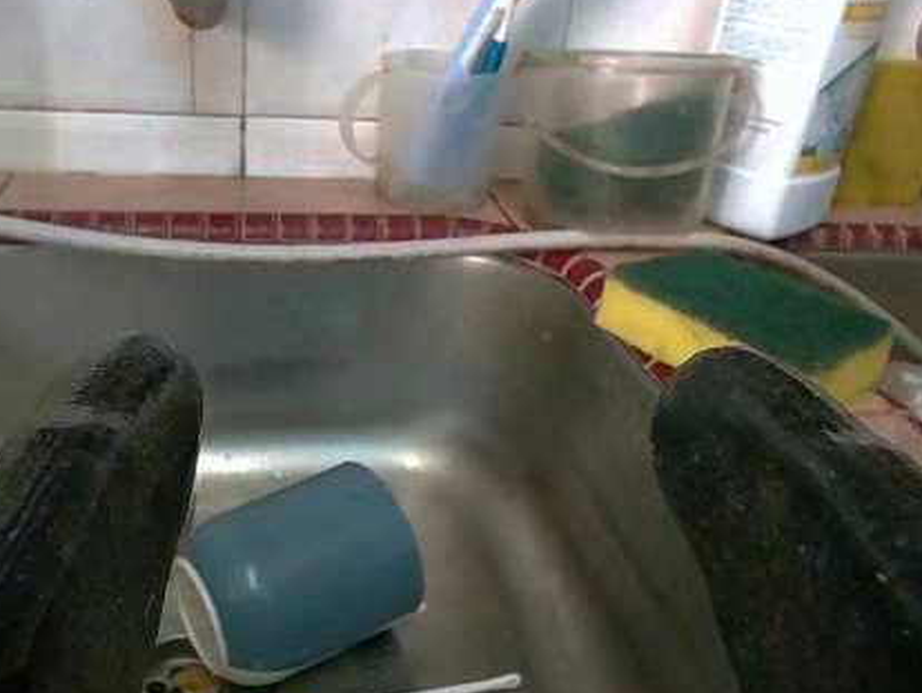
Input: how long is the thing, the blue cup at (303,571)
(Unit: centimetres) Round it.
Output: It comes to about 11 cm.
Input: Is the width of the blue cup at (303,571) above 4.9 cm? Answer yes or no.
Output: Yes.
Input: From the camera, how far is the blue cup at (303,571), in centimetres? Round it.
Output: It's roughly 38 cm from the lens.
